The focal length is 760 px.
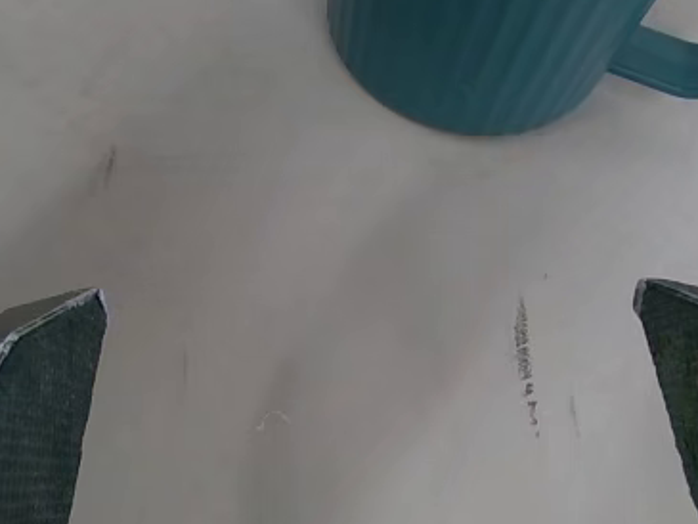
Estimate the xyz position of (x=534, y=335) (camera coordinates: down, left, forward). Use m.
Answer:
(0.015, -0.038, 0.160)

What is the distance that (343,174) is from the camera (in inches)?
6.75

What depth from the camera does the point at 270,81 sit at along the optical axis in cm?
18.1

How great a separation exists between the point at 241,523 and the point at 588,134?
11.9 centimetres

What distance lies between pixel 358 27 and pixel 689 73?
0.076 metres

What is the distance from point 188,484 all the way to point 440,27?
0.332 feet

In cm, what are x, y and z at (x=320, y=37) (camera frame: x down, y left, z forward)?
(-5.7, 0.7, 18.9)

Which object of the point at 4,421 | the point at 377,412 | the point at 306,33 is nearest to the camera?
the point at 4,421

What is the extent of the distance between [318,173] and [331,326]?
37 mm

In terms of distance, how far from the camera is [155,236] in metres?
0.158

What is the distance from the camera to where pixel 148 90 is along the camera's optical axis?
0.573ft

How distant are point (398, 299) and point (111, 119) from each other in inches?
3.04

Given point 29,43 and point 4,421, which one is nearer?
point 4,421

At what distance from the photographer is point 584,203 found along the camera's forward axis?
17.5 centimetres

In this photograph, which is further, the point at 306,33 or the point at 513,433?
the point at 306,33

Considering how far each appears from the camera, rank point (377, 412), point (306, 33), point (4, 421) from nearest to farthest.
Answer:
point (4, 421) → point (377, 412) → point (306, 33)

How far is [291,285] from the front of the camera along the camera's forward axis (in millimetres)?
157

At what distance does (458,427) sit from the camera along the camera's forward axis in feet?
0.490

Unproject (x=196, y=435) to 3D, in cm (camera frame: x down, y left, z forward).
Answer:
(3.2, 2.9, 14.1)

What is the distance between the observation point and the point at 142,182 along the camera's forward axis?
163mm

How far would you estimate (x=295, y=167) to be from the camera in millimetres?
171
